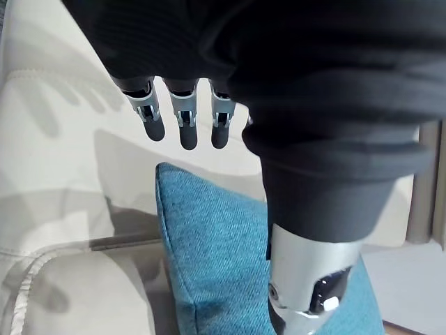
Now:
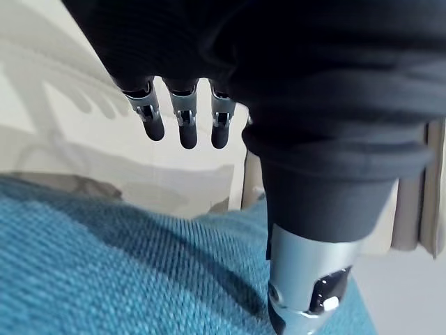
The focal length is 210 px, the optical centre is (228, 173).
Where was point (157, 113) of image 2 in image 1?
on the gripper
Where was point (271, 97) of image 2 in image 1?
on the gripper
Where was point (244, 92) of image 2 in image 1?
on the gripper
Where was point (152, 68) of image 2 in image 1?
on the gripper
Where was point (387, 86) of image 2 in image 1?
on the gripper
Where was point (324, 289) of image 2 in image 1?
on the gripper
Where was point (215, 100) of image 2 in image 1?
on the gripper
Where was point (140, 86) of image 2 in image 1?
on the gripper
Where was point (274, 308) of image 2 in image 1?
on the gripper
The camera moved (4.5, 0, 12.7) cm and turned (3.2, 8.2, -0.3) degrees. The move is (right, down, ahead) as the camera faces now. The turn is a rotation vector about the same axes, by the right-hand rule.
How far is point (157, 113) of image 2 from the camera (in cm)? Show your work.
In image 1: it moves with the camera, so can't triangulate
Depth by eye ≈ 14.1 cm
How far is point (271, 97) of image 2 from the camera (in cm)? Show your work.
In image 1: it moves with the camera, so can't triangulate
Depth by eye ≈ 5.4 cm
